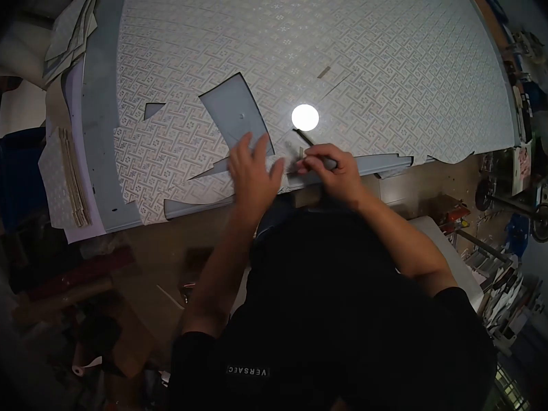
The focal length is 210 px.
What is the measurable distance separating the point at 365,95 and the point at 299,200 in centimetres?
92.5

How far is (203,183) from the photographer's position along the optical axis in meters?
0.482

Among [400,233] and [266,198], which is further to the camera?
[266,198]

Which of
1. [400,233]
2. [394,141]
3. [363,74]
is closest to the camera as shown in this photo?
[400,233]

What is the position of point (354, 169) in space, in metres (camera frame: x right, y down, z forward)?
(0.142, -0.063, 0.349)

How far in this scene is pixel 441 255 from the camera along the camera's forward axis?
302 mm

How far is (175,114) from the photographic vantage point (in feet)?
1.426

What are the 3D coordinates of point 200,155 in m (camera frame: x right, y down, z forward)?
(-0.173, -0.116, 0.464)

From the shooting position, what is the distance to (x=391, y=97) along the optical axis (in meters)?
0.429

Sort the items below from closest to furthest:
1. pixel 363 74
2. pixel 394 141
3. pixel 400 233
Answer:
pixel 400 233 < pixel 363 74 < pixel 394 141

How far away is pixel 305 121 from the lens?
63.99 inches

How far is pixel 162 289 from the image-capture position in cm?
147.1

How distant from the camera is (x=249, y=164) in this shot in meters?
0.401

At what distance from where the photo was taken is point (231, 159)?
0.417 meters

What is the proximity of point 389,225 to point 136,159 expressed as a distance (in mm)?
607

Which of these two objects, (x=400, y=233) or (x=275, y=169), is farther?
(x=275, y=169)

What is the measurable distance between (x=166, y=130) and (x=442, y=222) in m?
1.716

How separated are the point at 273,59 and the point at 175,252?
5.073 ft

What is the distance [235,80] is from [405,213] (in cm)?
147.7

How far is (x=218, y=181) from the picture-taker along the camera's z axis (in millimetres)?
480

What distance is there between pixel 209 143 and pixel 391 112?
1.509ft

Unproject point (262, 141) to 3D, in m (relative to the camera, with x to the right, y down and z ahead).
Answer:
(-0.024, -0.124, 0.400)

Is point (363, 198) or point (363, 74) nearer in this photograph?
point (363, 198)
